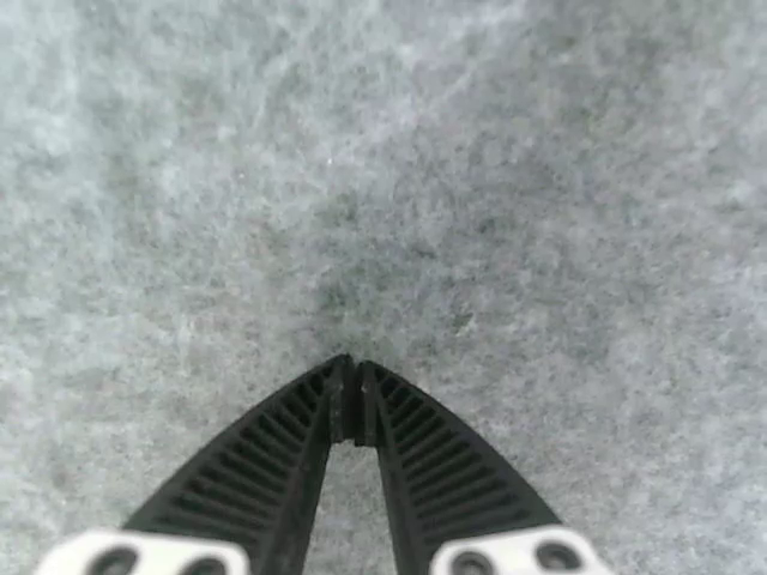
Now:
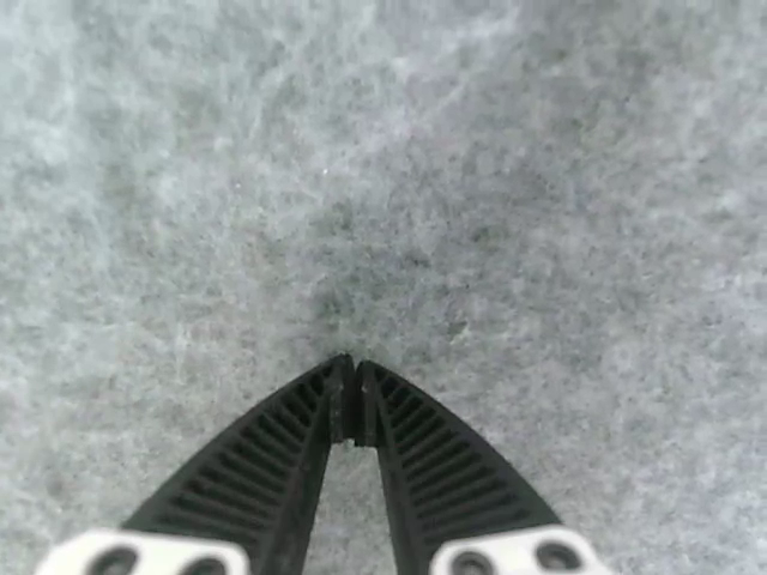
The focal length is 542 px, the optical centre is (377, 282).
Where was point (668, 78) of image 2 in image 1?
[678, 66]
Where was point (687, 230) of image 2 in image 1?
[696, 221]
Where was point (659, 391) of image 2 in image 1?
[667, 383]
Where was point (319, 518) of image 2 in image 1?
[323, 510]
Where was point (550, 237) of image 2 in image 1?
[558, 229]
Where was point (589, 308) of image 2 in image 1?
[596, 300]
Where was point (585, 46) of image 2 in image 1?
[594, 33]
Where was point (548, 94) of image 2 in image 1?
[556, 82]
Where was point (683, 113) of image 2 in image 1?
[694, 102]
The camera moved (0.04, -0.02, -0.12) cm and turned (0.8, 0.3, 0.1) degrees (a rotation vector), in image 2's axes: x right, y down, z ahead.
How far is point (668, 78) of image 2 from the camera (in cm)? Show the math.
Same point in image 1: (678, 66)
Lens distortion: small
Without the rotation = (678, 66) rotated by (-0.8, -0.3, -0.1) degrees = (672, 75)
Shift in x = 672 - 668 = 4 px, too small to triangulate
Depth ≈ 12.1 cm
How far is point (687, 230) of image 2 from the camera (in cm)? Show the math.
Same point in image 1: (696, 221)
Lens distortion: small
Without the rotation = (696, 221) rotated by (-0.8, -0.3, -0.1) degrees = (692, 228)
Shift in x = 692 - 687 = 5 px, too small to triangulate
Depth ≈ 12.8 cm
